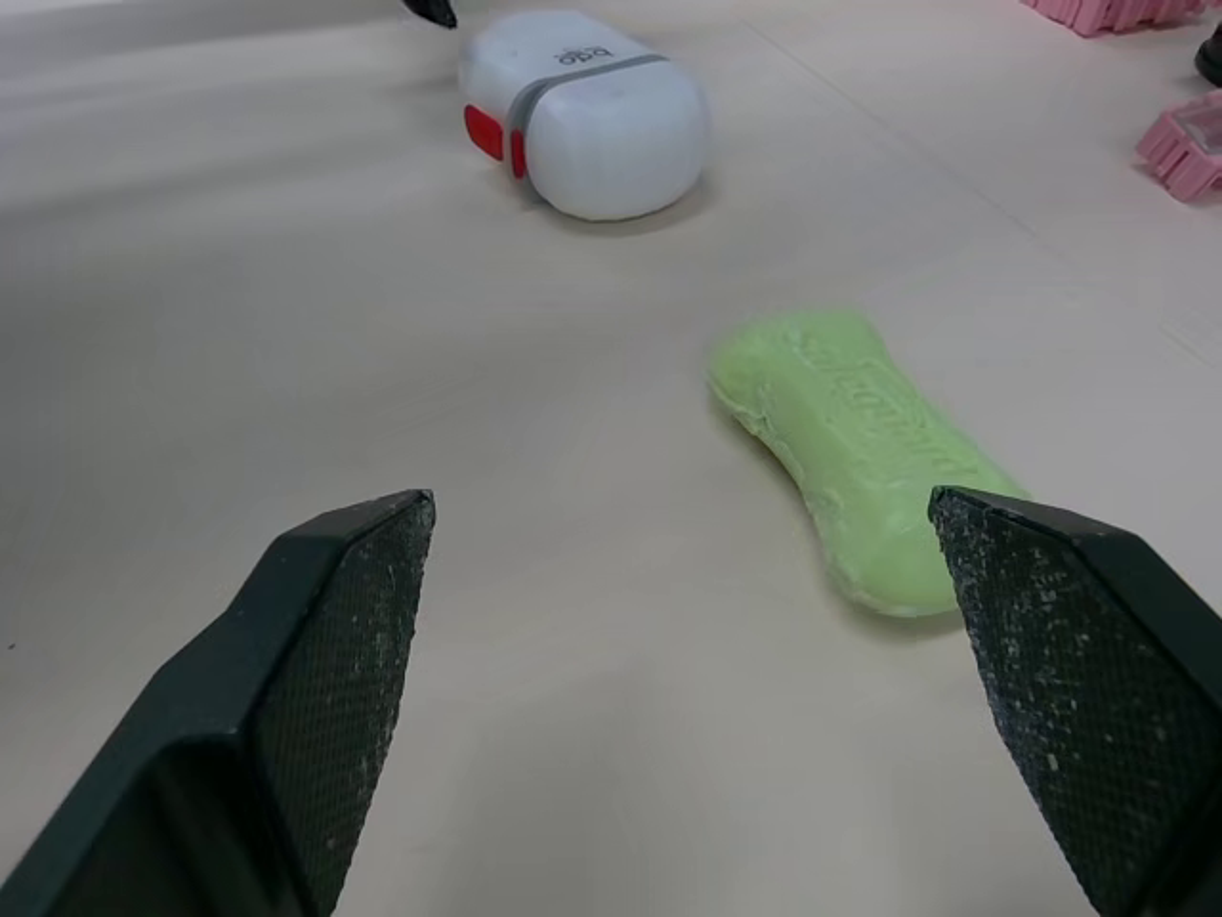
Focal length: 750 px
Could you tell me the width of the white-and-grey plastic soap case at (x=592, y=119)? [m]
roughly 0.098 m
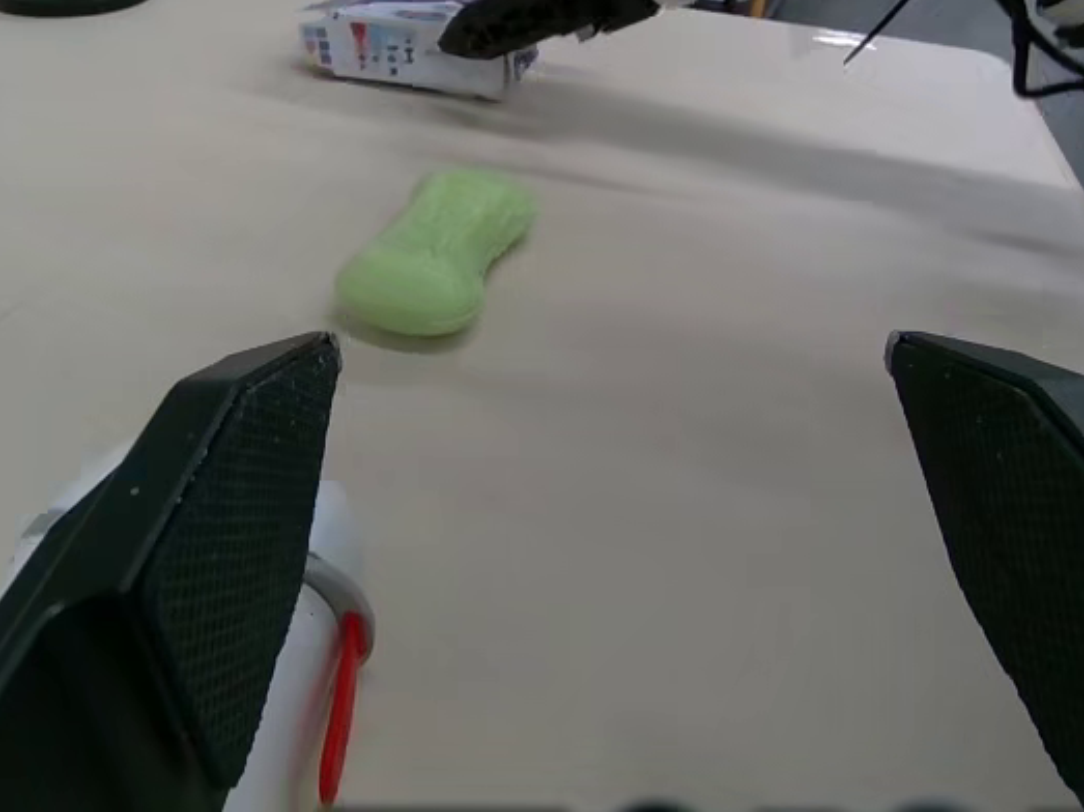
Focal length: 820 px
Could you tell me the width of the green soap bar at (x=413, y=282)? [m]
roughly 0.040 m
